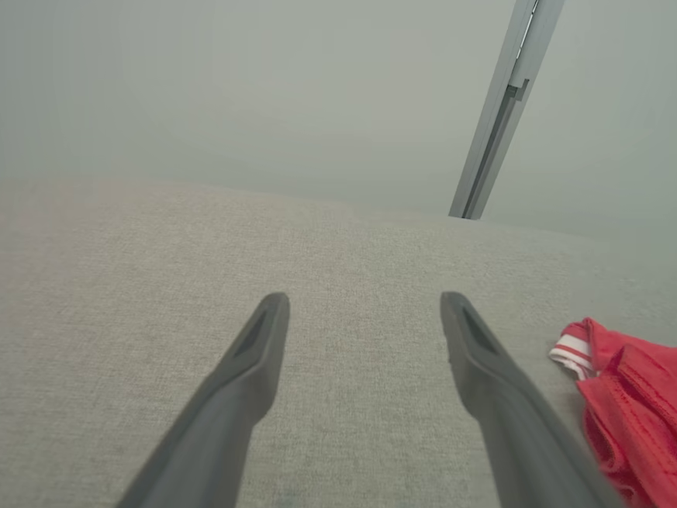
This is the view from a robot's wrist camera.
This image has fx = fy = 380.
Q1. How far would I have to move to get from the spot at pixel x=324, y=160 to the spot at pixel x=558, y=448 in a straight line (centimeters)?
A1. Looks like 65.6cm.

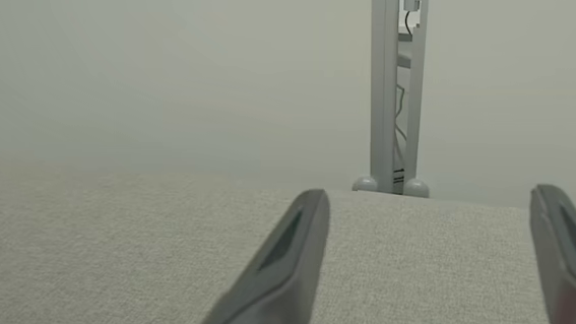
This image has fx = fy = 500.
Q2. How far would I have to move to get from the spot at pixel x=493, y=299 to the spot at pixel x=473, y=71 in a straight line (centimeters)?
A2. Looks like 40.7cm.

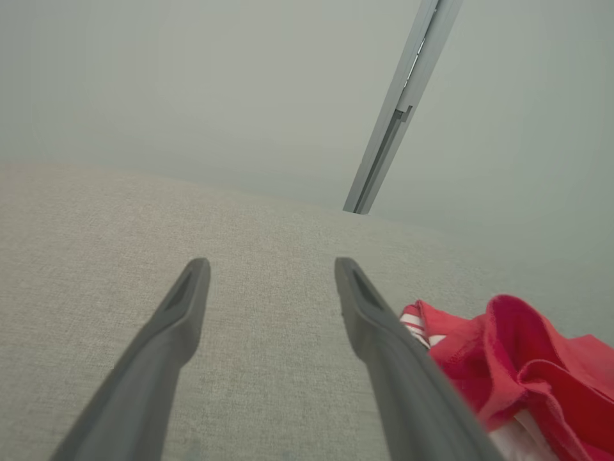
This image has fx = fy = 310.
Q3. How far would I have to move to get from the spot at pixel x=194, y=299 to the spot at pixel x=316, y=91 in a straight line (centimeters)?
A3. Looks like 62.2cm.

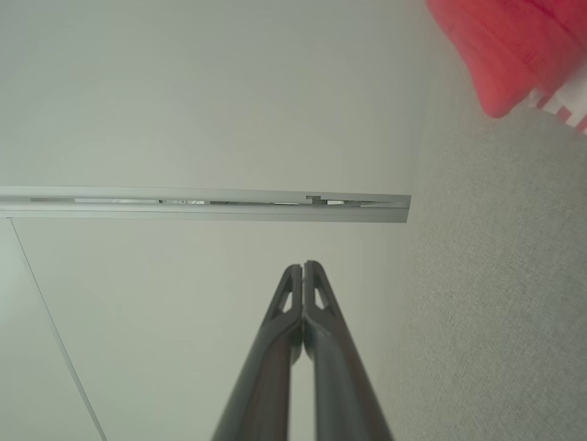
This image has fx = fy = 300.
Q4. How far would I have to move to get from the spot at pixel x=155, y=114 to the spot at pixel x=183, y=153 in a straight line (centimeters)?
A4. Looks like 7.9cm.

